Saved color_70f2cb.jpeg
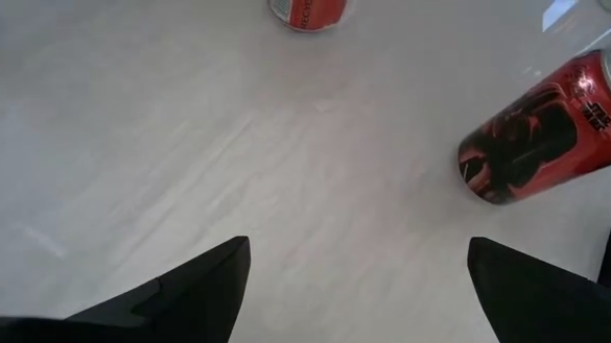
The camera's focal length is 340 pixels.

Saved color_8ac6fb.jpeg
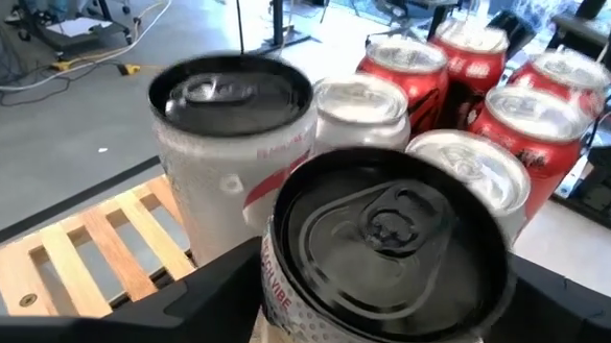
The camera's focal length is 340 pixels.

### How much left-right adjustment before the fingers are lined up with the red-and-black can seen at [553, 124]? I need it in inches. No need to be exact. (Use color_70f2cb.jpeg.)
Right 5 inches.

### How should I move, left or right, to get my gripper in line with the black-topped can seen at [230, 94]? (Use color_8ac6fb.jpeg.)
Left.

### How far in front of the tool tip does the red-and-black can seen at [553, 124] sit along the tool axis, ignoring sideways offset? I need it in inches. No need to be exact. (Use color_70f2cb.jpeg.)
Roughly 4 inches.

